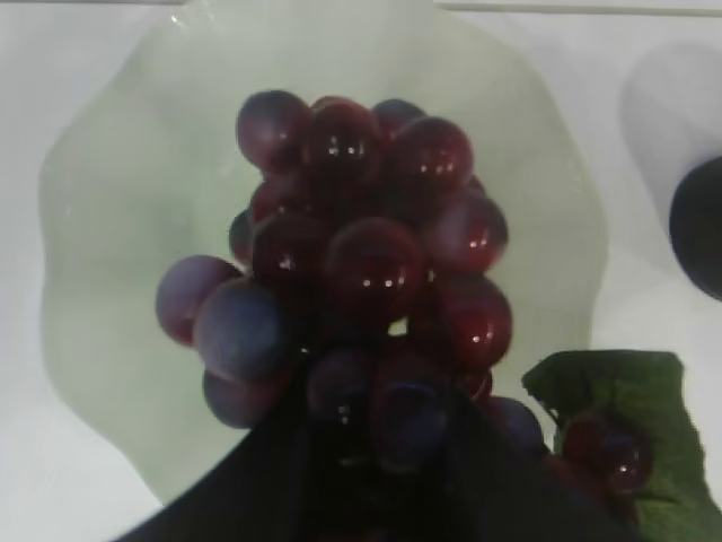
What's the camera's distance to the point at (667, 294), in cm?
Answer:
about 28.3 centimeters
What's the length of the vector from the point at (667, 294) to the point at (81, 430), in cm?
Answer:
about 28.4 centimeters
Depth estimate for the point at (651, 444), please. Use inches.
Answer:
about 4.9 inches
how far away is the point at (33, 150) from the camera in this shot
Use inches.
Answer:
about 9.9 inches
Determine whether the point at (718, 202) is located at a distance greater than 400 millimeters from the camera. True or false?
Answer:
false
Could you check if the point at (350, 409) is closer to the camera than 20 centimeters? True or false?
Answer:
true
